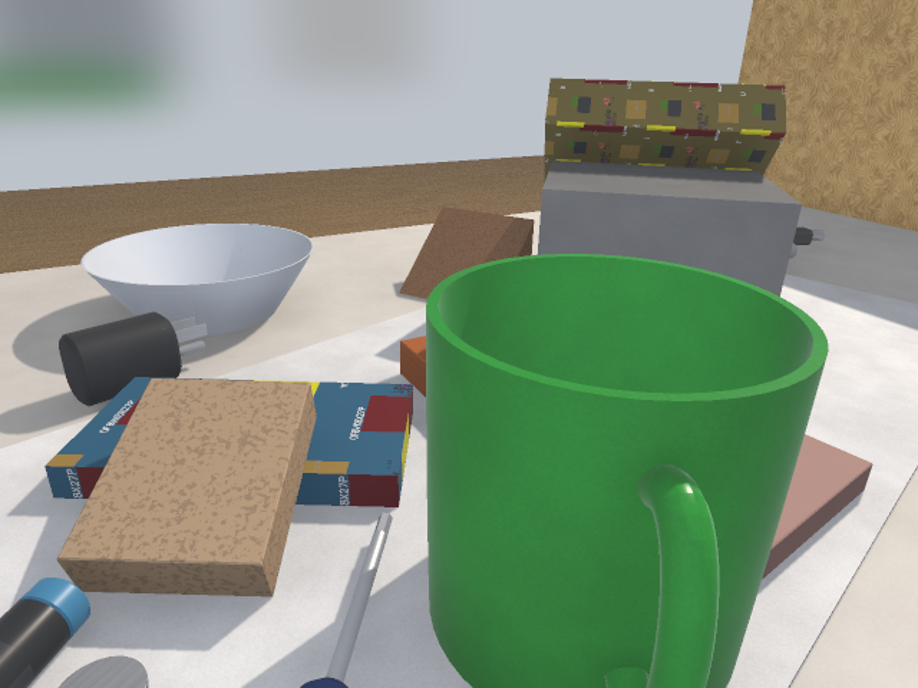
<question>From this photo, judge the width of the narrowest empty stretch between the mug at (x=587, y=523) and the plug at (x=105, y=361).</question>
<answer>18.2 centimeters</answer>
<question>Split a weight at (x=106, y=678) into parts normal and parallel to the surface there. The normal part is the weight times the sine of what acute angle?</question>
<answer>90°</answer>
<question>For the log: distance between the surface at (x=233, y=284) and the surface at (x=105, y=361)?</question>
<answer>8.2 centimeters</answer>
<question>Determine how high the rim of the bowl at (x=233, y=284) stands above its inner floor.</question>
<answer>3.9 centimeters</answer>
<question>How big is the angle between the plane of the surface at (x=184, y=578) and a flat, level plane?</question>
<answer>72°</answer>
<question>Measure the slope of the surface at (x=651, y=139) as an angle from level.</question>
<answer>44°</answer>
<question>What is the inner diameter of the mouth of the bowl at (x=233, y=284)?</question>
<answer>13.4 centimeters</answer>
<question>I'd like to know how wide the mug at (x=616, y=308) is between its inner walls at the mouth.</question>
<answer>9.2 centimeters</answer>
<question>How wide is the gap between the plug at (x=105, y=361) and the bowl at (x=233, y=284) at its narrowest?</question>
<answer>1.4 centimeters</answer>
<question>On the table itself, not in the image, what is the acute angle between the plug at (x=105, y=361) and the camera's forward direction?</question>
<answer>43°</answer>
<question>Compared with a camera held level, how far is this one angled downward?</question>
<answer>24°</answer>
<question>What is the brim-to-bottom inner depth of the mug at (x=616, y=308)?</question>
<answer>9.7 centimeters</answer>
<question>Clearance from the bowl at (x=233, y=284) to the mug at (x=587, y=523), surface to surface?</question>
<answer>20.0 centimeters</answer>
